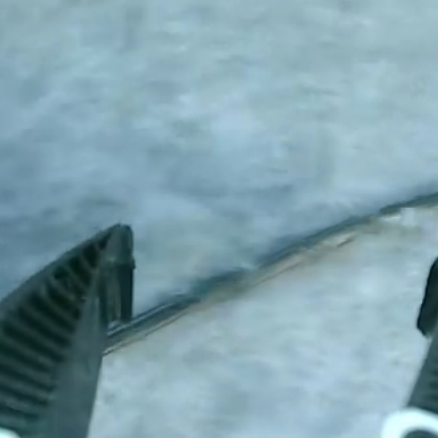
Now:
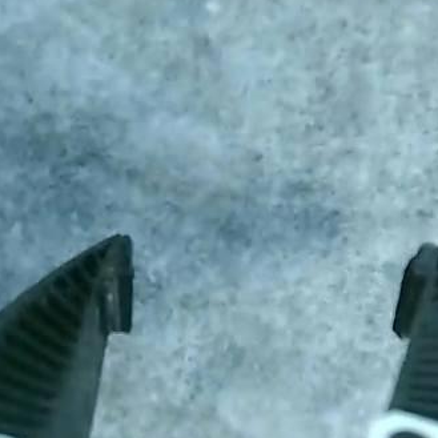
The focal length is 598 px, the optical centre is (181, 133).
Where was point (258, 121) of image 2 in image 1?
[238, 188]
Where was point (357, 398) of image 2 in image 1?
[355, 426]
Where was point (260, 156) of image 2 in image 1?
[243, 218]
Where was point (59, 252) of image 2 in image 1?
hidden
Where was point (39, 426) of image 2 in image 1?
on the gripper
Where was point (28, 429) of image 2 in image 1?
on the gripper
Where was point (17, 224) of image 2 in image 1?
hidden
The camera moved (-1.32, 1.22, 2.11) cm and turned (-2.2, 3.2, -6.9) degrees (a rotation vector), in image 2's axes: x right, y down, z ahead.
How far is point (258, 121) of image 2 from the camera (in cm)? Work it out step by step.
In image 1: (238, 188)
Lens distortion: small
Corrected for the turn = (238, 188) rotated by (2.2, -3.2, 6.9) degrees = (199, 169)
Parallax in x = 199 - 258 = -59 px
Pixels from centre = 199 - 181 = 18 px
Depth = (focal length * move right - pixels from centre * move ahead) / parallax = (598 * (-1.32) - 18 * 2.11) / (-59) = (-789.36 - 37.98) / (-59) = -827.34 / (-59) = 14.0 cm
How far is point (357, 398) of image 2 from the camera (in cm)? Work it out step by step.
In image 1: (355, 426)
Lens distortion: small
Corrected for the turn = (355, 426) rotated by (2.2, -3.2, 6.9) degrees = (283, 411)
Parallax in x = 283 - 357 = -74 px
Pixels from centre = 283 - 181 = 102 px
Depth = (focal length * move right - pixels from centre * move ahead) / parallax = (598 * (-1.32) - 102 * 2.11) / (-74) = (-789.36 - 215.22) / (-74) = -1004.58 / (-74) = 13.6 cm
